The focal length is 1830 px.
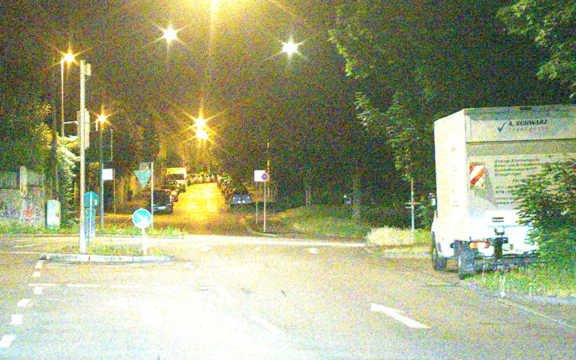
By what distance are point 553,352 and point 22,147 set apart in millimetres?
56434

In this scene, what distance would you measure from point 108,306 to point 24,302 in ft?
4.08

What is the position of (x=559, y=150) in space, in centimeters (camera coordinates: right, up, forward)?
(469, 49, 3172)

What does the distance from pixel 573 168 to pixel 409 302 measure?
614 cm

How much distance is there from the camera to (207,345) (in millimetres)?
18417

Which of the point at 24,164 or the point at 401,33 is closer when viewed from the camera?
the point at 401,33

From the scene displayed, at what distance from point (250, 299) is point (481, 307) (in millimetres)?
3387

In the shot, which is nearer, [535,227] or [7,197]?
[535,227]

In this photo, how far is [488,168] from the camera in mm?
31645

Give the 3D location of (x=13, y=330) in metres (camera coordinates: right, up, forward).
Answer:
(-3.00, -1.63, 19.81)

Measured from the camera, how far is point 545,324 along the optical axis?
22418 millimetres

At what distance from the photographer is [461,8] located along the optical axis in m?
42.6

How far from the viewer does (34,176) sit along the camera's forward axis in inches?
2863

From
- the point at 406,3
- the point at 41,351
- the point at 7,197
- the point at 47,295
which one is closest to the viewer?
the point at 41,351

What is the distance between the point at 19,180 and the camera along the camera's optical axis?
7200 cm

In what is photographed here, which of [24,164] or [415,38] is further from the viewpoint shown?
[24,164]

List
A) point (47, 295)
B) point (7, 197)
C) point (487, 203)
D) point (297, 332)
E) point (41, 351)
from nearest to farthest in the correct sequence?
point (41, 351) → point (297, 332) → point (47, 295) → point (487, 203) → point (7, 197)

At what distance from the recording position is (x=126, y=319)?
21718 mm

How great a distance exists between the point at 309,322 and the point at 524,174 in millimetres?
10729

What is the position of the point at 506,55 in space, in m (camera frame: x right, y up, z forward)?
(5.08, 2.89, 42.79)

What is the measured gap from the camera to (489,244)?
31425mm

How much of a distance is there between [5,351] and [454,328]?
21.0ft

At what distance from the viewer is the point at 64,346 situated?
1790 centimetres
